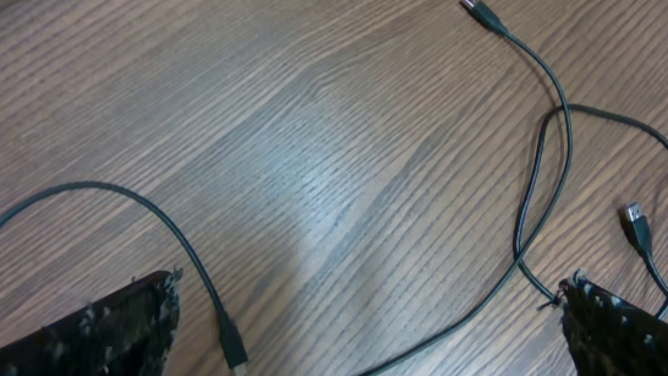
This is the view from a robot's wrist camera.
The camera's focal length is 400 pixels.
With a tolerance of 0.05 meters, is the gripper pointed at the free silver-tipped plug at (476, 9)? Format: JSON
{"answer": false}
